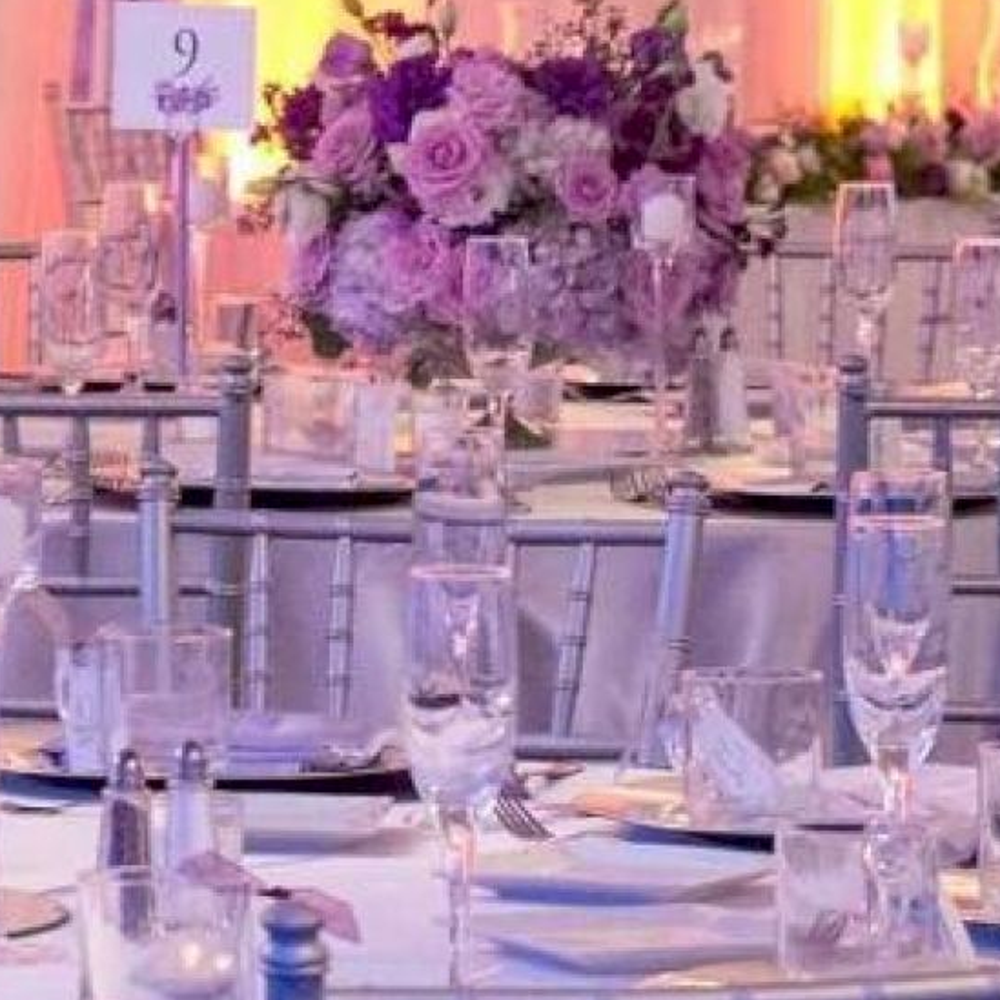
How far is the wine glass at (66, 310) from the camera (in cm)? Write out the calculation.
Opposite edges: (69, 229), (69, 392)
Actual size ≈ 18.1 cm
Apparent size = 392 - 229 = 163 px
Focal length ≈ 5290 px
Distance from the camera = focal length × actual size / apparent size = 5290 × 18.1 / 163 = 587.4 cm
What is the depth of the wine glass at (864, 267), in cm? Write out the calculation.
Opposite edges: (867, 181), (867, 373)
Actual size ≈ 21.8 cm
Apparent size = 373 - 181 = 192 px
Distance from the camera = focal length × actual size / apparent size = 5290 × 21.8 / 192 = 600.6 cm
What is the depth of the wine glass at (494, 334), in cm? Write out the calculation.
Opposite edges: (504, 233), (504, 436)
Actual size ≈ 20.4 cm
Apparent size = 436 - 233 = 203 px
Distance from the camera = focal length × actual size / apparent size = 5290 × 20.4 / 203 = 531.6 cm
